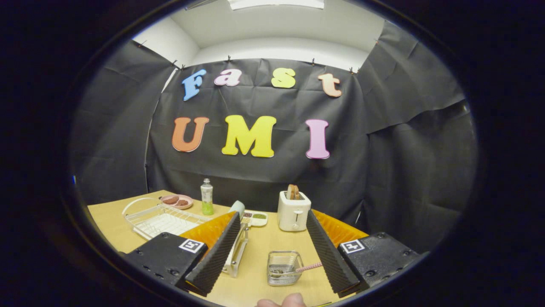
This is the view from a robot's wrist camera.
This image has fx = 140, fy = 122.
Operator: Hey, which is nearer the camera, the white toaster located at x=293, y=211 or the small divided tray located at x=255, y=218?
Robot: The white toaster is closer to the camera.
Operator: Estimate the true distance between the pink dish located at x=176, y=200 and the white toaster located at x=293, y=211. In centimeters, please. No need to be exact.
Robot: Around 71cm, point to point.
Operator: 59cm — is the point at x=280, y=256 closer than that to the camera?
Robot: yes
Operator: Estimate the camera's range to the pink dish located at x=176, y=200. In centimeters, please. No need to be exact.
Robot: It's roughly 64cm from the lens.
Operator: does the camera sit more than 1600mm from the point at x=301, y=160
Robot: no
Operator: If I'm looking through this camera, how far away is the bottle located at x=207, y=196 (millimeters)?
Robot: Its depth is about 570mm.
